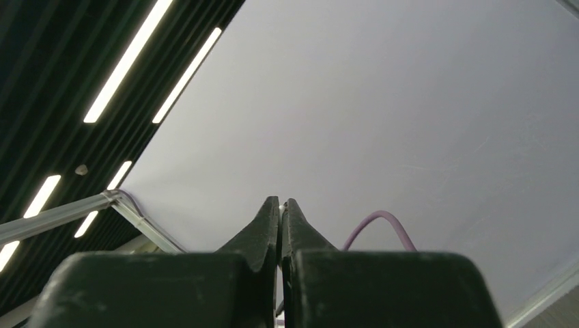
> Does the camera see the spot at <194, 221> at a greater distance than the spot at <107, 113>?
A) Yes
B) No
B)
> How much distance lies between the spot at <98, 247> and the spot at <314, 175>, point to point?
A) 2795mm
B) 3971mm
B)
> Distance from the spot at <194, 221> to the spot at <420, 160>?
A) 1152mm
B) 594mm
B)
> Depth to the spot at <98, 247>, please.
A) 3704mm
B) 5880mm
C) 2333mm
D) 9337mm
A)
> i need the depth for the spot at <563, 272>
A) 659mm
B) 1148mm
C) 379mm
A)
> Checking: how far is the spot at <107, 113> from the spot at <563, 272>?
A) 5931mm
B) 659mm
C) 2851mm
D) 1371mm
C)
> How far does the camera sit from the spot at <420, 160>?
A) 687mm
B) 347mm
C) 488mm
A)
